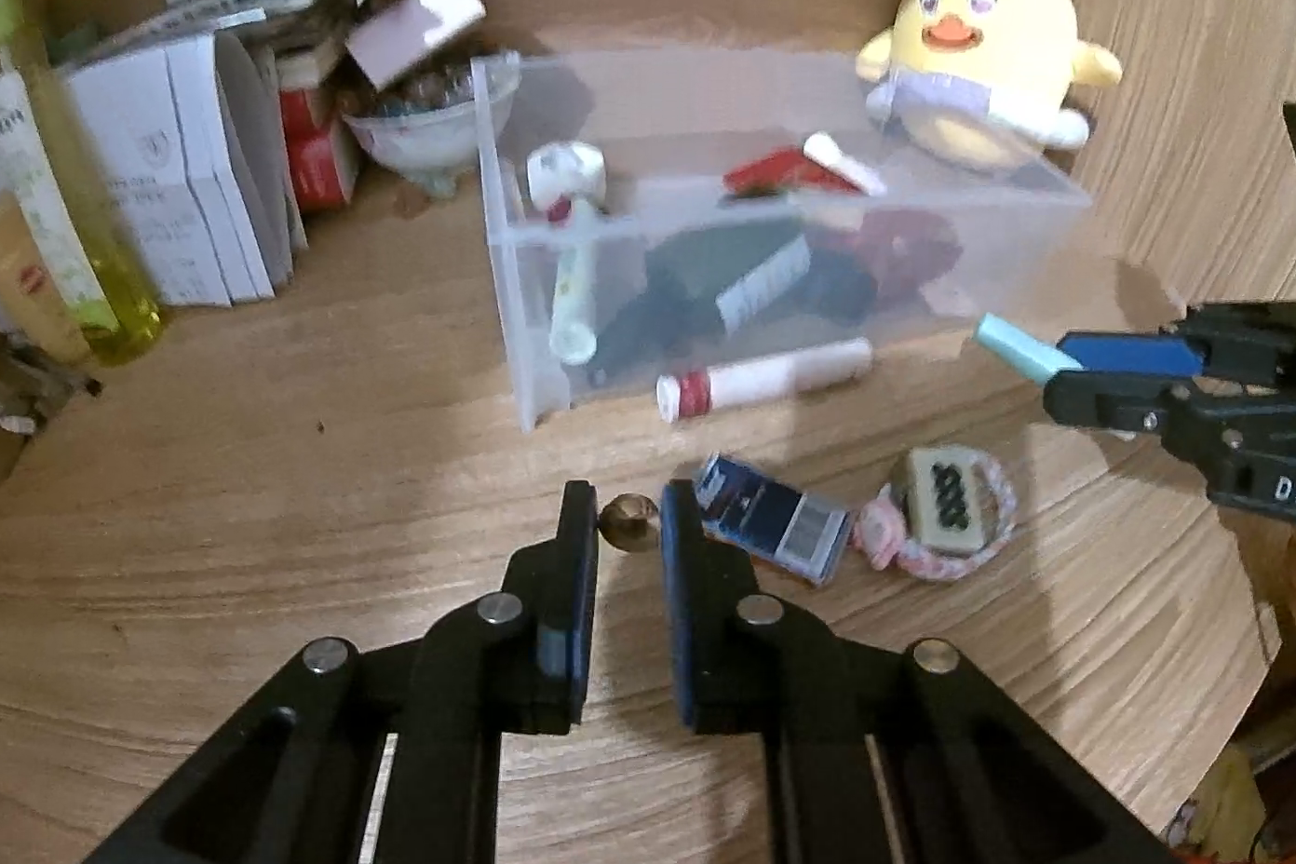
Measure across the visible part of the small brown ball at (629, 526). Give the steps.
Actual size ≈ 1.4 cm
Edges: (629, 492), (629, 552)
Size in the image = 552 - 492 = 60 px
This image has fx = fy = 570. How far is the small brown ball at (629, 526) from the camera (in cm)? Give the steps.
Depth = focal length · actual size / size in the image = 570 · 1.4 / 60 = 13.3 cm
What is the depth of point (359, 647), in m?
0.134
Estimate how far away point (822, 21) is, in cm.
37.7
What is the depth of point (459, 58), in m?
0.286
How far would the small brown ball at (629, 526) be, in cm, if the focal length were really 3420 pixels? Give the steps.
Depth = focal length · actual size / size in the image = 3420 · 1.4 / 60 = 79.8 cm
